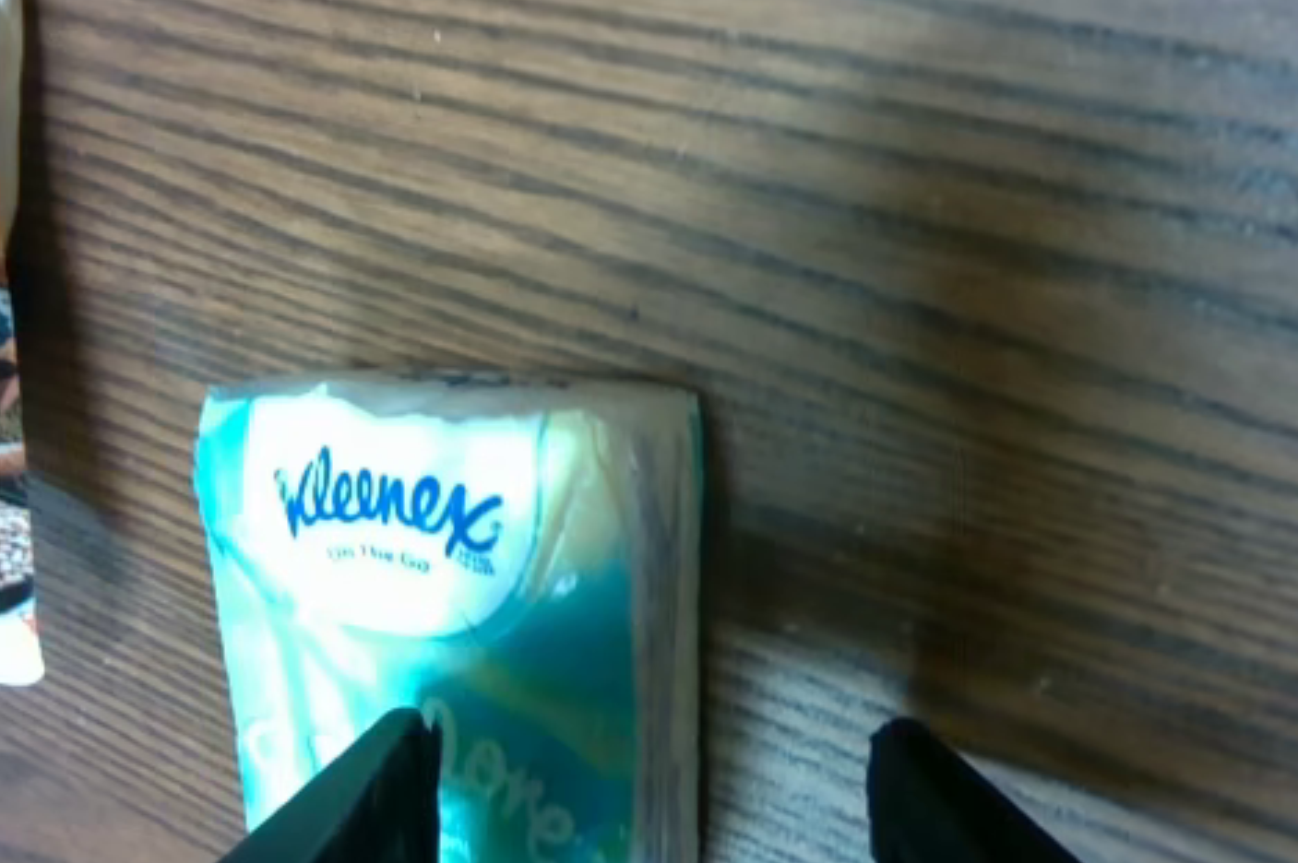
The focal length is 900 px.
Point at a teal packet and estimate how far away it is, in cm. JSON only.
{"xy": [449, 518], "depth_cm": 9.4}
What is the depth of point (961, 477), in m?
0.098
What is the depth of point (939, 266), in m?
0.094
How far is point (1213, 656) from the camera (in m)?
0.092
